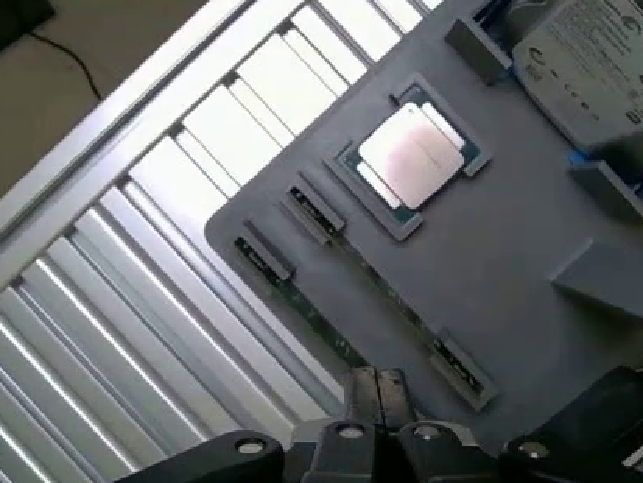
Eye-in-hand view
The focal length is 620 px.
**Based on this photo, what's the distance between the surface at (164, 449) and the surface at (601, 274) in cm? Round it. Use a full sentence.**
Measured point to point, the surface at (164, 449) and the surface at (601, 274) are 24 centimeters apart.

**So how far away from us is the surface at (601, 274) in this picture in cm? Round it. Use a full sentence.**
Measured from the camera, the surface at (601, 274) is 27 centimeters away.

**What's the as-the-crow-flies distance from the surface at (455, 419) to the surface at (593, 447) in cm? Round it. Use a full sentence.**
In the real scene, the surface at (455, 419) and the surface at (593, 447) are separated by 8 centimeters, point to point.

